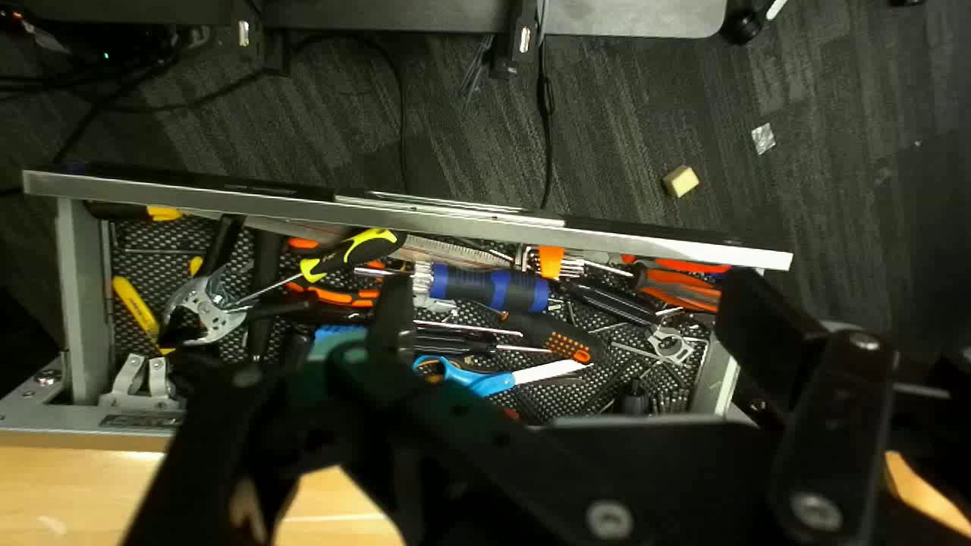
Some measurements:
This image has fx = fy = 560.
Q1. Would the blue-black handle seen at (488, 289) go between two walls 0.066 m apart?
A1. yep

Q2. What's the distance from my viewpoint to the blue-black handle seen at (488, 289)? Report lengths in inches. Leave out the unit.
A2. 20.7

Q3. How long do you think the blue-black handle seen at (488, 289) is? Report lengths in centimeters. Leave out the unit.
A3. 11.8

